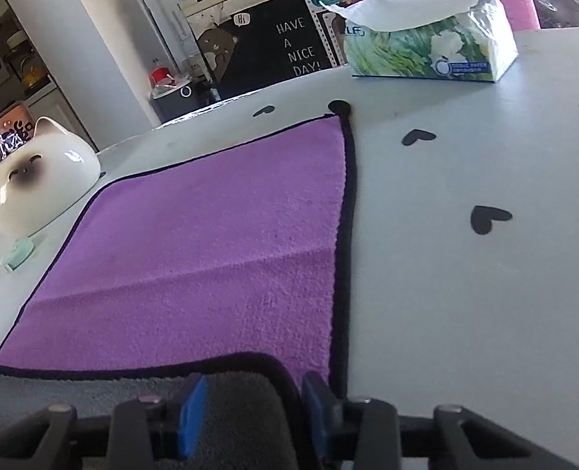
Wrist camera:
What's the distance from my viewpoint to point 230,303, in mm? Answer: about 222 mm
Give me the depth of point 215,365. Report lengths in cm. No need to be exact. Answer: about 17 cm
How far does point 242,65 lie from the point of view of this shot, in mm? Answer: about 1954 mm
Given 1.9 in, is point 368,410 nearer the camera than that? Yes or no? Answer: no
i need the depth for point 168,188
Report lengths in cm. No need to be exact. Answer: about 38 cm
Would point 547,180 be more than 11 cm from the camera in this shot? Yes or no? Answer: yes
